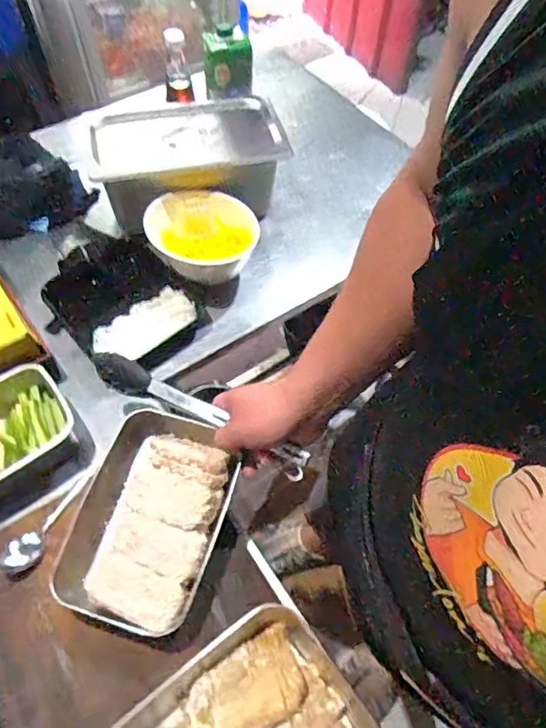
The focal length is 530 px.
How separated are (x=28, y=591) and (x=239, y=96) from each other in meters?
0.80

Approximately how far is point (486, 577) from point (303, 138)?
0.98 m

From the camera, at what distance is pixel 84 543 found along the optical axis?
2.049 ft

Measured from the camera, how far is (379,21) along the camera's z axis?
2224 mm

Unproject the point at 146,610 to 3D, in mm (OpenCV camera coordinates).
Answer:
(-127, 247, 536)

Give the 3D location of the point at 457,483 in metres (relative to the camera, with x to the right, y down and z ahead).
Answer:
(0.097, 0.062, 0.281)

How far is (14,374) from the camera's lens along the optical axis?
0.70 m

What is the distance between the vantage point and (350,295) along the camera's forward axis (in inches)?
21.31

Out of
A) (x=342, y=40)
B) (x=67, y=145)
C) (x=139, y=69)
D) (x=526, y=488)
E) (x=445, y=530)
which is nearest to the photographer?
(x=526, y=488)

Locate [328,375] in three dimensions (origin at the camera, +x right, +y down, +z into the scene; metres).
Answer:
(0.056, 0.011, 0.541)

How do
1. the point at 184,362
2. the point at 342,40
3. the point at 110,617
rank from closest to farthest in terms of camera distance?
the point at 110,617 → the point at 184,362 → the point at 342,40

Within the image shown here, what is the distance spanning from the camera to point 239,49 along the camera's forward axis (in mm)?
857

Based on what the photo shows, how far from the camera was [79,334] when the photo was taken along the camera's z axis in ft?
2.56

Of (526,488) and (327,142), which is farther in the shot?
(327,142)

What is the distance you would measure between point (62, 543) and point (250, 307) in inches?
17.00

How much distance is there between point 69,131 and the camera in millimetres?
979

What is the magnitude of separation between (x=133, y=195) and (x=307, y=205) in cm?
32.3

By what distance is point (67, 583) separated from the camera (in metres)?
0.61

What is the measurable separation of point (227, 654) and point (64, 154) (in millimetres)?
906

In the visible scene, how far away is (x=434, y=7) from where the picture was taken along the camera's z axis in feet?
7.26

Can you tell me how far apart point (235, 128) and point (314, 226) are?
215mm

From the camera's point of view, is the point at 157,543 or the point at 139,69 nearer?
the point at 157,543

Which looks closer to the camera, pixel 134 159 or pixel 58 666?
pixel 58 666
